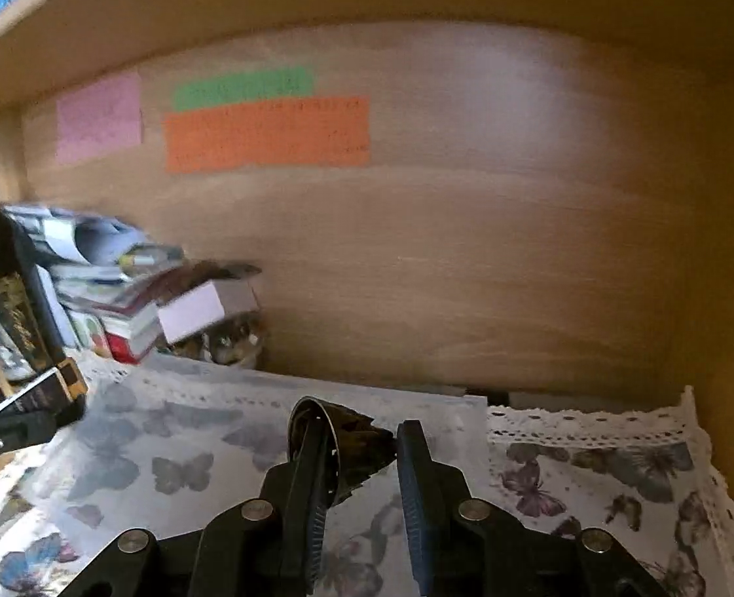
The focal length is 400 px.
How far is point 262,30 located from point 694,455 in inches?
19.90

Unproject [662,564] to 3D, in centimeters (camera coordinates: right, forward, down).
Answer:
(20.3, 17.2, 17.3)

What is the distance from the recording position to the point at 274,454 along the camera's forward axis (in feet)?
0.950

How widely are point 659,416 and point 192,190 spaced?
1.604 ft

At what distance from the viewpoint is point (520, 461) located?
278 mm

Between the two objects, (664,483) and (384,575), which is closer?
(384,575)

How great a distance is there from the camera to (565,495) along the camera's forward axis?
24.4cm

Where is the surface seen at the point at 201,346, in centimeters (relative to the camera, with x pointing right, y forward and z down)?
(-15.2, 34.8, 4.2)

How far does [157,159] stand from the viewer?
0.356 m

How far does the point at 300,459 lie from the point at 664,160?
1.185 feet

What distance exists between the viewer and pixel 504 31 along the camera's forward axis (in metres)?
0.257

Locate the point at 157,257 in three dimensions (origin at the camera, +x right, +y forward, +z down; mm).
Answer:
(-205, 358, -43)

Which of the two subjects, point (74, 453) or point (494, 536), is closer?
point (494, 536)

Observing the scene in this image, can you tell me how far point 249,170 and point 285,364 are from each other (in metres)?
0.202

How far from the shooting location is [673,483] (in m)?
0.232

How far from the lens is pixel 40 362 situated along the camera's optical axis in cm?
27.1

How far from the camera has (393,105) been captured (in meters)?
0.303

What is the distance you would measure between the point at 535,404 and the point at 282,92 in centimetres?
35.1

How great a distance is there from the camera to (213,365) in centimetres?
29.2

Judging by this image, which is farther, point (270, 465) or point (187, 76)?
point (187, 76)

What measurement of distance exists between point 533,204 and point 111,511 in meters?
0.409

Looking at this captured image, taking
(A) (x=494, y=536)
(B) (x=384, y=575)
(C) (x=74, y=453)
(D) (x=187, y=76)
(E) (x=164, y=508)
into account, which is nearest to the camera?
(A) (x=494, y=536)

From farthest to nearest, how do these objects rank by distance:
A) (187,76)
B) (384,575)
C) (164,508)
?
(187,76) > (164,508) > (384,575)
